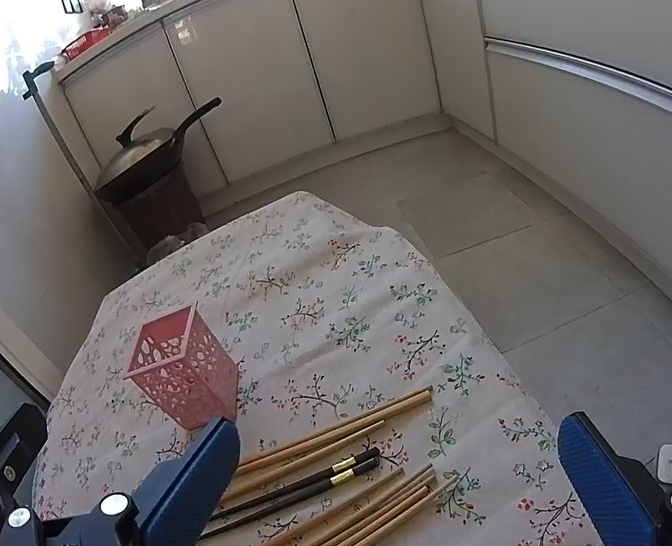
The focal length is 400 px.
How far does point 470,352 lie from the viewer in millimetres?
345

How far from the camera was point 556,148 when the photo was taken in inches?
29.70

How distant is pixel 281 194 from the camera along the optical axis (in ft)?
4.47

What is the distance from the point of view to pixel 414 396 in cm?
32.9

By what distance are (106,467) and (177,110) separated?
111.6 cm

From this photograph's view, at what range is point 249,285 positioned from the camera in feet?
1.73

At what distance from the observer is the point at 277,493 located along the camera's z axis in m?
0.30

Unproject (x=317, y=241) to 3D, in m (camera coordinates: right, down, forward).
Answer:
(-0.025, -0.043, 0.547)

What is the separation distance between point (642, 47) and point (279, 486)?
73.6cm

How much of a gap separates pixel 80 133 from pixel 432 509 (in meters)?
1.44

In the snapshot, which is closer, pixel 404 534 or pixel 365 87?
pixel 404 534

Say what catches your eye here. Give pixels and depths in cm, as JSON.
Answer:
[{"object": "pink holder", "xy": [185, 372], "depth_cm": 33.2}]

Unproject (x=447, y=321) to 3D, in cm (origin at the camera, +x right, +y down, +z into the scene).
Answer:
(11.1, 4.8, 38.3)

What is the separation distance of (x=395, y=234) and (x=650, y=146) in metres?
0.45

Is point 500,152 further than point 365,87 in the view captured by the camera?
No

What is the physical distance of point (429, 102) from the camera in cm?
131.8

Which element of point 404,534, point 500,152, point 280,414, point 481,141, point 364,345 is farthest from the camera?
point 481,141

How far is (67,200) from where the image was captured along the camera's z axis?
95.4cm
